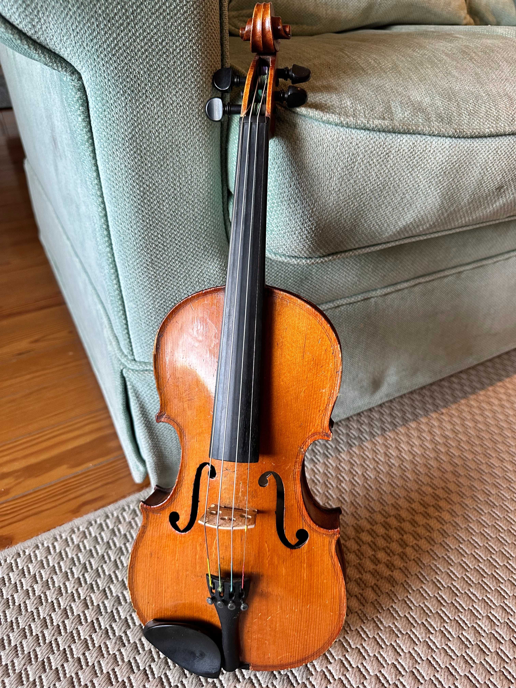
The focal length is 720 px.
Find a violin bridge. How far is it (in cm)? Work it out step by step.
Position in the image: (228, 517)
Opposite edges: (201, 517), (255, 519)
Size in the image = √((255 − 201)² + (519 − 517)²) = 54 px
Real size ≈ 4.6 cm
Depth = focal length × real size / size in the image = 720 × 4.6 / 54 = 61.3 cm
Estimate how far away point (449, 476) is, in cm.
88.2
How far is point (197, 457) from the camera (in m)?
0.62
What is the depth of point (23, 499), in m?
0.85
